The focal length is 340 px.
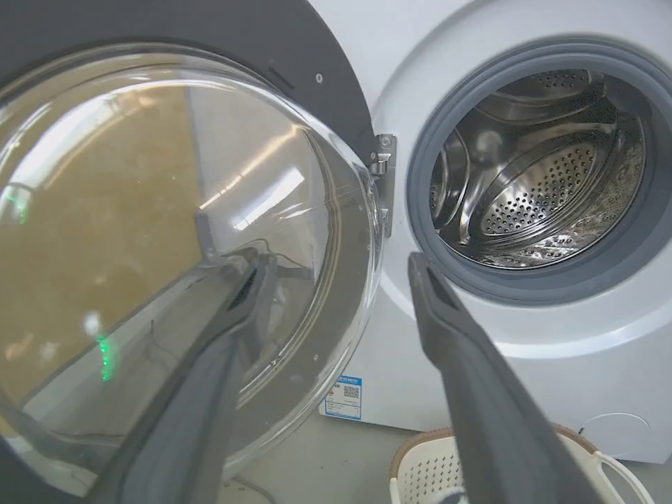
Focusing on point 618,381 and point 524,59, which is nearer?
point 524,59

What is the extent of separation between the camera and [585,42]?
337 millimetres

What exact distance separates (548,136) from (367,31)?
1.786 ft

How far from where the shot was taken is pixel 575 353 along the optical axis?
0.481 meters

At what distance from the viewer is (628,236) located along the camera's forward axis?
0.428 metres

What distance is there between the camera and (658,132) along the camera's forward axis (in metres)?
0.364

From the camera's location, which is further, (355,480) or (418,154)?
(355,480)

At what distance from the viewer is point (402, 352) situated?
1.798 ft

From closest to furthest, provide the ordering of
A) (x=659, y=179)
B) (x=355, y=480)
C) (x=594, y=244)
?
(x=659, y=179)
(x=594, y=244)
(x=355, y=480)

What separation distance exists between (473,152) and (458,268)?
0.395m

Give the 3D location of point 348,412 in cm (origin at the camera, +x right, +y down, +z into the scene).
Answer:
(2.2, 30.1, 64.4)

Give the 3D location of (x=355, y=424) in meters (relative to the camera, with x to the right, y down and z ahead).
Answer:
(0.036, 0.339, 0.673)

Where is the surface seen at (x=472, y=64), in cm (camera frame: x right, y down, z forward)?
(15.3, -21.2, 37.2)

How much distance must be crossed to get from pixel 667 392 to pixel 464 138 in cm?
57.9

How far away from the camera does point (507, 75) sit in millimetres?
366

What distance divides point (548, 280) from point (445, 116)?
278 mm

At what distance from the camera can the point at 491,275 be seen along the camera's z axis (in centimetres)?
50.2

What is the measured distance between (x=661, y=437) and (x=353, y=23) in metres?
0.767

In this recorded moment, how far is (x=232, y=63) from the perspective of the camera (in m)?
0.237

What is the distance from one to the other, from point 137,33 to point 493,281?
0.485 metres

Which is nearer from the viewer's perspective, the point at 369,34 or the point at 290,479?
the point at 369,34

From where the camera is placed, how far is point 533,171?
0.744 meters

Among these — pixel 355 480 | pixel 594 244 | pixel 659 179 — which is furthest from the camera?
pixel 355 480
